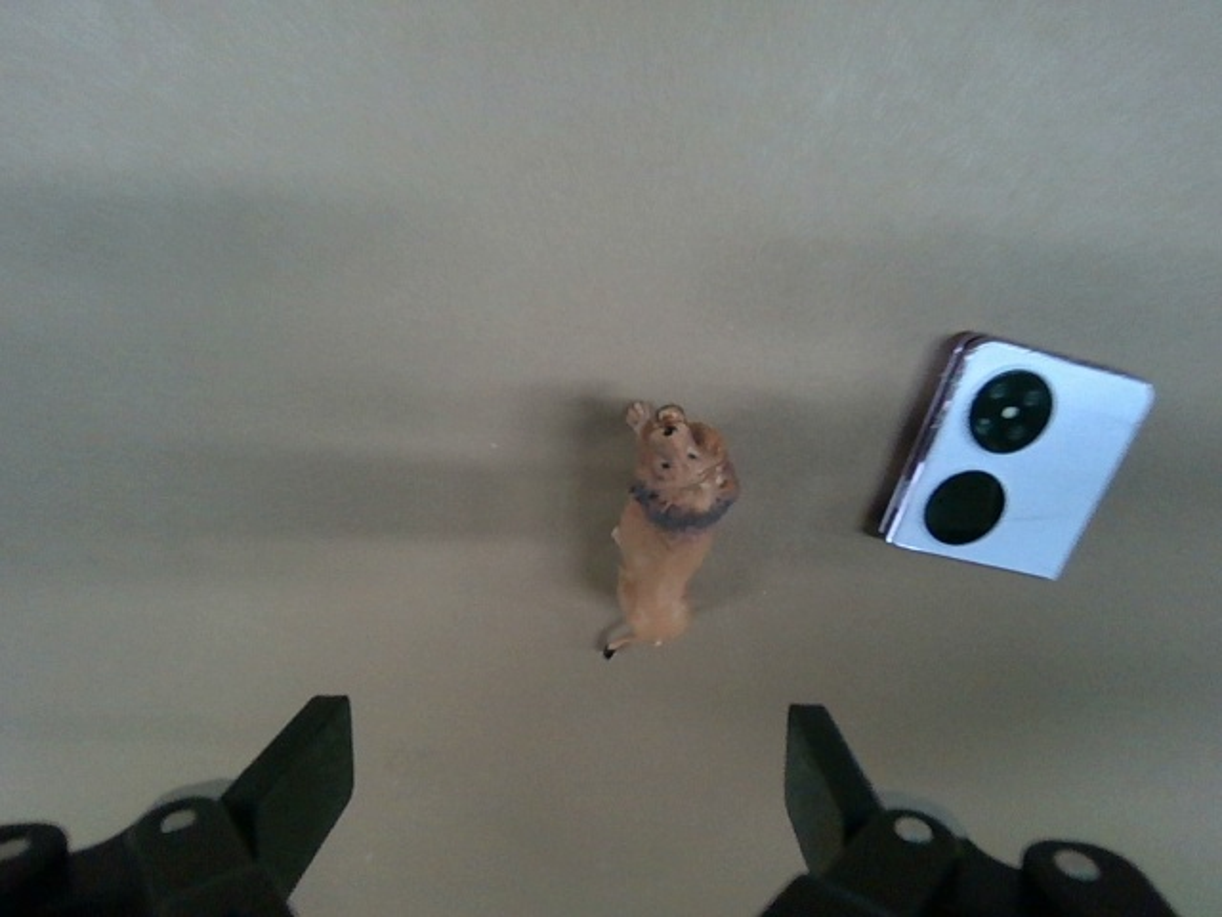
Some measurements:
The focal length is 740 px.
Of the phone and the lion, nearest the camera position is the lion.
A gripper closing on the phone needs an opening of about 0.08 meters.
